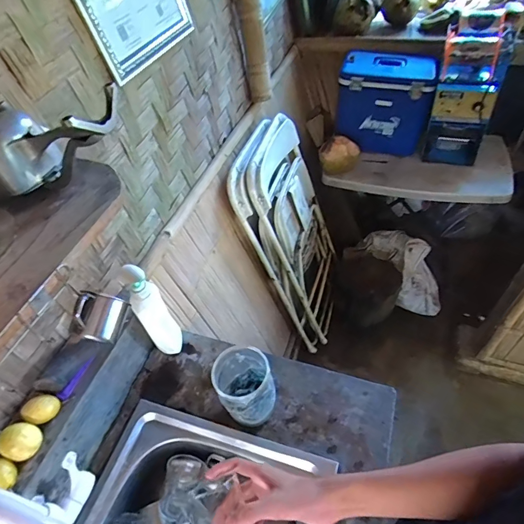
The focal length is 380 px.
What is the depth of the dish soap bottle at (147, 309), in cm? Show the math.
Edge pixels: (125, 264), (175, 354)
Actual span ≈ 20.6 cm
Span in pixels = √((175 - 125)² + (354 - 264)²) = 103 px
Distance from the camera = focal length · actual span / span in pixels = 380 · 20.6 / 103 = 76.0 cm
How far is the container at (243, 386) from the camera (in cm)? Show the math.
Edge pixels: (244, 345), (244, 426)
Actual span ≈ 14.8 cm
Span in pixels = 426 - 345 = 81 px
Distance from the camera = focal length · actual span / span in pixels = 380 · 14.8 / 81 = 69.4 cm
